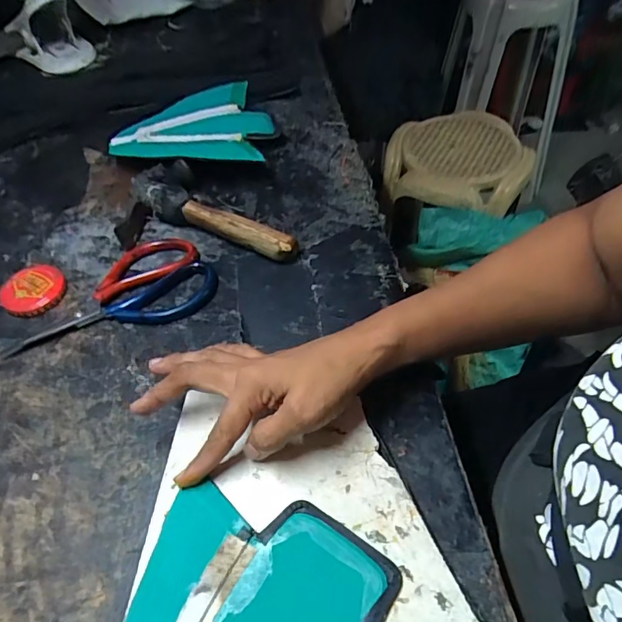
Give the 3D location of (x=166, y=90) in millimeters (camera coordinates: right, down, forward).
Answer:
(-189, -276, 701)

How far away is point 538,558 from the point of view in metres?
0.298

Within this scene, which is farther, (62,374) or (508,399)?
(508,399)

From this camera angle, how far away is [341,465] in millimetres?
308

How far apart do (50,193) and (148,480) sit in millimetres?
393

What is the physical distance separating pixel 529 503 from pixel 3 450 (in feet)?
1.315

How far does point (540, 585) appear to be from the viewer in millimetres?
290

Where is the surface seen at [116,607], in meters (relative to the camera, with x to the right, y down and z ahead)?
(-0.125, 0.191, 0.278)

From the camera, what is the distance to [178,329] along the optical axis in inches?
17.06

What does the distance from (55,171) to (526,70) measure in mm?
1567

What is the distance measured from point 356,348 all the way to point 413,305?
57 mm

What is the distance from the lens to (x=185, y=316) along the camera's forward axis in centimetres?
44.4

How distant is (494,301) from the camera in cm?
32.7

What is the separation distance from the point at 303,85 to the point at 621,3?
1.635 m

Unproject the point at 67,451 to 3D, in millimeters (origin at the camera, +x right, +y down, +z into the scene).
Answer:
(-188, 111, 359)

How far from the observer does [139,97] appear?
69.3cm

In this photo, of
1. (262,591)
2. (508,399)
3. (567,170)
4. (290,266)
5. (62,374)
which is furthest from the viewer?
(567,170)

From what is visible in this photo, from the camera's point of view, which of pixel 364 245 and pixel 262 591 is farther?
pixel 364 245

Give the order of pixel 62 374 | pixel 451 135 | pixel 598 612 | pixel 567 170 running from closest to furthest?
pixel 598 612 < pixel 62 374 < pixel 451 135 < pixel 567 170

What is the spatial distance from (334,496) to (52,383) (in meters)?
0.263

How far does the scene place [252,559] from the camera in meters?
0.266

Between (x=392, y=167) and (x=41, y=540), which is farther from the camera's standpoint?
(x=392, y=167)

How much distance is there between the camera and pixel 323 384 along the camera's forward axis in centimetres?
28.7
